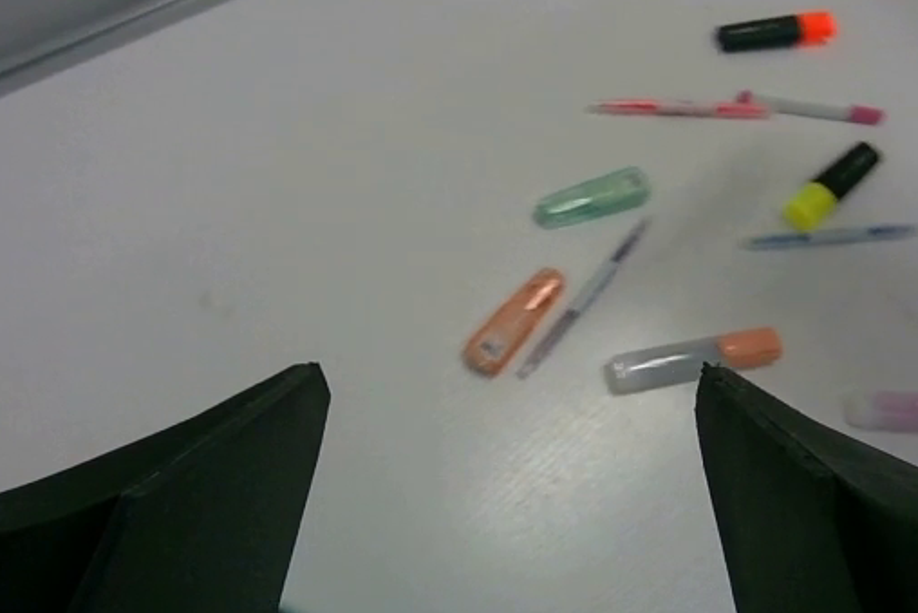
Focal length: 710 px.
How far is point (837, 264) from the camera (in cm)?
52.0
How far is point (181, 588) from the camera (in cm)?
9.0
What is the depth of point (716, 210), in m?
0.53
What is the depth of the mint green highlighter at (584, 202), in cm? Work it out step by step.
Physical size ≈ 8.6 cm
Edge pixels: (536, 219), (647, 182)
Apparent size = sqrt((647 - 536)^2 + (219 - 182)^2) = 117 px
Depth = focal length * physical size / apparent size = 710 * 8.6 / 117 = 52.2 cm
